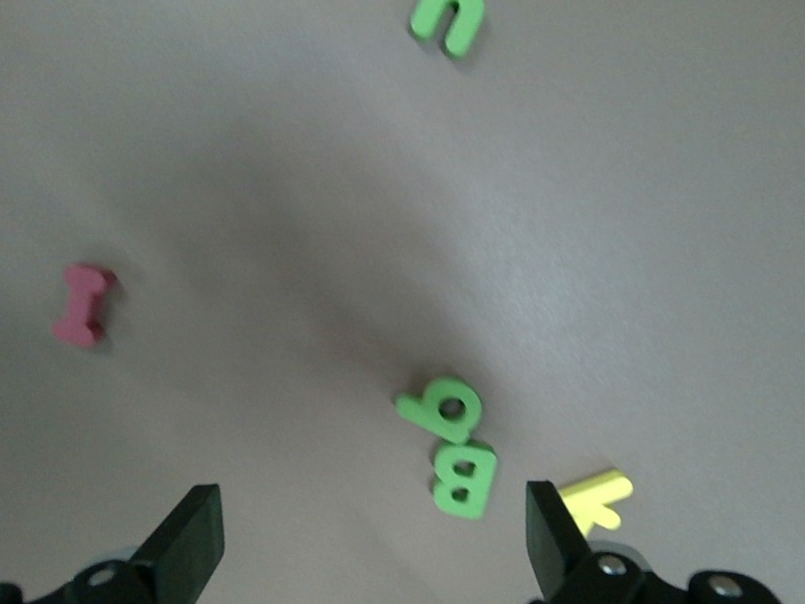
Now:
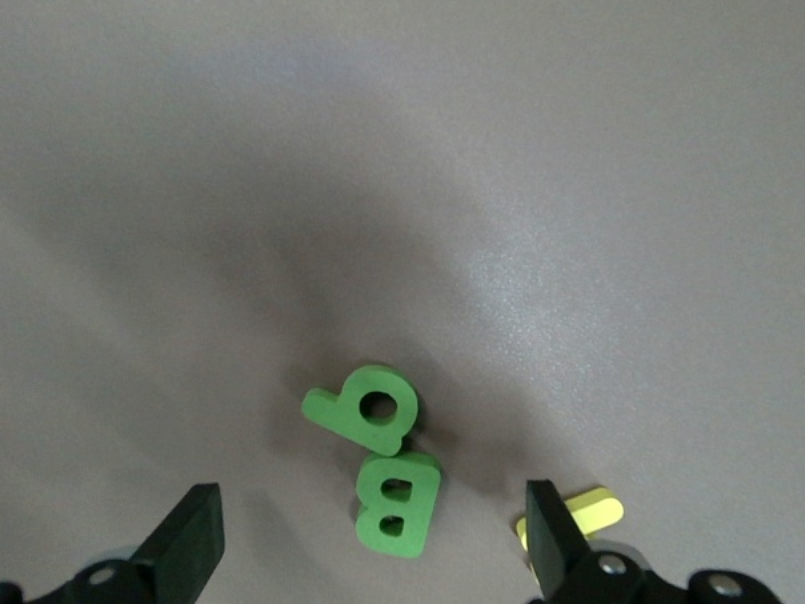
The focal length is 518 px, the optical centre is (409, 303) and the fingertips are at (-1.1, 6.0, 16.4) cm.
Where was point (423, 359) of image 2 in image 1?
[484, 373]
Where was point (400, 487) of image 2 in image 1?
[467, 467]
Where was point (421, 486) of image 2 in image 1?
[482, 466]
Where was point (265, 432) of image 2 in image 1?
[361, 423]
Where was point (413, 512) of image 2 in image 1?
[476, 486]
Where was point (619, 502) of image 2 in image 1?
[629, 480]
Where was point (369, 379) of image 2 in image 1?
[446, 388]
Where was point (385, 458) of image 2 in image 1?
[456, 445]
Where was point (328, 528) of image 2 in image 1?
[411, 496]
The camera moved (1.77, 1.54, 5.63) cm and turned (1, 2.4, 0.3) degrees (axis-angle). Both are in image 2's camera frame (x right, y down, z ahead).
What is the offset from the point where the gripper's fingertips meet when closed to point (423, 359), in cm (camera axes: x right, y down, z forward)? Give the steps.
Same point in image 1: (484, 373)
Lens distortion: small
Corrected for the turn = (484, 373) rotated by (-1, -2.4, -0.3) degrees = (463, 382)
Disparity in x = 463 - 423 = 40 px
Pixels from centre = 463 - 409 = 54 px
Depth = (focal length * move right - pixels from centre * move ahead) / disparity = (518 * 1.77 - 54 * 5.63) / 40 = (916.86 - 304.02) / 40 = 612.84 / 40 = 15.3 cm
Right of the camera = (x - centre x) * depth / focal length = (423 - 409) * 15.3 / 518 = 0.4 cm
Down from the camera = (y - centre y) * depth / focal length = (359 - 303) * 15.3 / 518 = 1.7 cm
Offset = (right, down, depth) - fingertips = (0.4, 1.7, 15.3) - (-1.1, 6.0, 16.4) = (1.5, -4.3, -1.1) cm
Would the fingertips close on that exact spot? no
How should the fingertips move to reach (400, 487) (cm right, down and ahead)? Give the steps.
Same point in image 1: (467, 467)
Lens distortion: small
Corrected for the turn = (467, 467) rotated by (-1, -2.4, -0.3) degrees = (446, 476)
Disparity in x = 446 - 400 = 46 px
Pixels from centre = 446 - 409 = 37 px
Depth = (focal length * move right - pixels from centre * move ahead) / disparity = (518 * 1.77 - 37 * 5.63) / 46 = (916.86 - 208.31) / 46 = 708.55 / 46 = 15.4 cm
Right of the camera = (x - centre x) * depth / focal length = (400 - 409) * 15.4 / 518 = -0.3 cm
Down from the camera = (y - centre y) * depth / focal length = (487 - 303) * 15.4 / 518 = 5.5 cm
Offset = (right, down, depth) - fingertips = (-0.3, 5.5, 15.4) - (-1.1, 6.0, 16.4) = (0.8, -0.5, -1.0) cm
Would the fingertips close on that exact spot? yes
